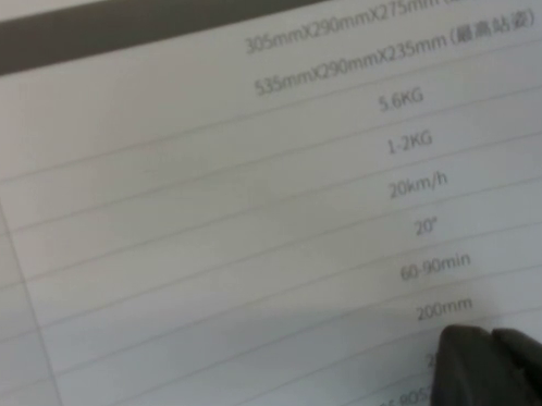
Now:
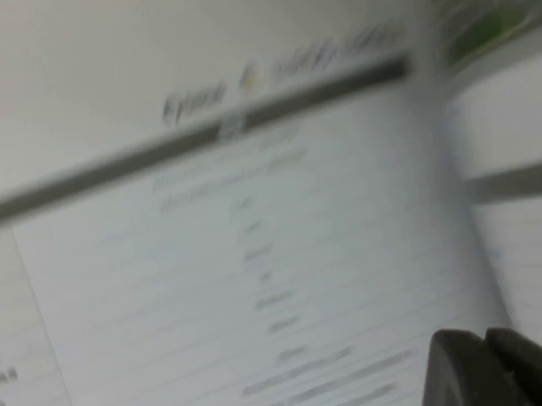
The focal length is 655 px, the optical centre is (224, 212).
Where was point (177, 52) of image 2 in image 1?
out of view
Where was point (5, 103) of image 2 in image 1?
out of view
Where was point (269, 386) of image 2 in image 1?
out of view
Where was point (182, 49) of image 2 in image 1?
out of view
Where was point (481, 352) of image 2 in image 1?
on the gripper
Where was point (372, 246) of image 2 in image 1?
out of view
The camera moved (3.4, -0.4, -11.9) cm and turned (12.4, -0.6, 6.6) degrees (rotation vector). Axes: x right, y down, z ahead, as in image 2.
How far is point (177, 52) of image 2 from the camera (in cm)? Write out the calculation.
Same point in image 1: out of view, so can't triangulate
Estimated depth: about 22.2 cm
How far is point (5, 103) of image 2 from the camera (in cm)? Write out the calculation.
Same point in image 1: out of view, so can't triangulate
Estimated depth: about 22.1 cm
